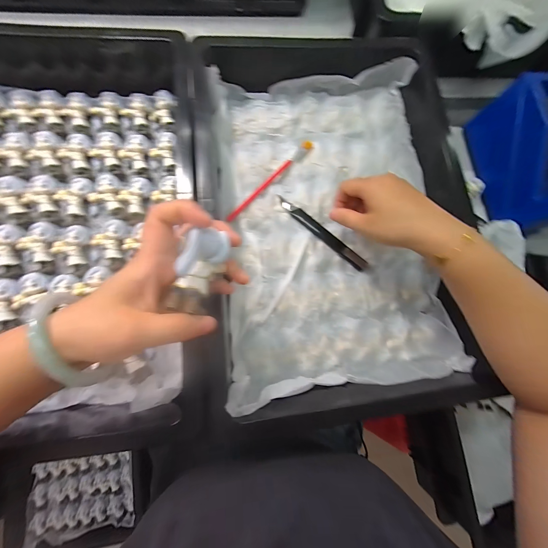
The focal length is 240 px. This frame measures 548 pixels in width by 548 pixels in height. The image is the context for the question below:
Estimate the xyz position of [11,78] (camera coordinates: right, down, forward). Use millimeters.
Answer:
(-361, -269, 328)

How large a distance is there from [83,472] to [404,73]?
1.138 m

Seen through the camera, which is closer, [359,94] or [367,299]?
[367,299]

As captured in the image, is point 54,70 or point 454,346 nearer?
point 454,346

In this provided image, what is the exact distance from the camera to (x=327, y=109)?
0.348 metres

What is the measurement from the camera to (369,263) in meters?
0.319

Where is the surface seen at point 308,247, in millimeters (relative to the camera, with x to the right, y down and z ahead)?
(45, -35, 312)

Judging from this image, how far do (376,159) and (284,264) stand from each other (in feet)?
0.666

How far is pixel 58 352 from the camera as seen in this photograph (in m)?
0.140

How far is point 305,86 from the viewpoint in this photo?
0.341 meters

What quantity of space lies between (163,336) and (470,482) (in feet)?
1.973

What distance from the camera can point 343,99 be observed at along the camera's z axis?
1.144 ft

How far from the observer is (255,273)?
0.295m

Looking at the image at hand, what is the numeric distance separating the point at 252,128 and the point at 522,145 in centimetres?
36.8

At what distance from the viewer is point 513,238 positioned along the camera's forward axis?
285 mm

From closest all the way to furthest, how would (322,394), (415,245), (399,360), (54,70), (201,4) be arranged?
(415,245), (322,394), (399,360), (54,70), (201,4)

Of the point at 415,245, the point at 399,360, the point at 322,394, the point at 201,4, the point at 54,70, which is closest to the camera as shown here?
the point at 415,245

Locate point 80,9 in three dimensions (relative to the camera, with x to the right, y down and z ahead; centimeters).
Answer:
(-30.3, -41.3, 37.3)

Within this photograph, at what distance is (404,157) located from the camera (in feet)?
1.116

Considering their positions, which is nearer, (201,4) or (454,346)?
(454,346)

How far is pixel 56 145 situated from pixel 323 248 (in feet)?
1.223

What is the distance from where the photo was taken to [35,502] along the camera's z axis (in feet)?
2.064

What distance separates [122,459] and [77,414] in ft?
1.939
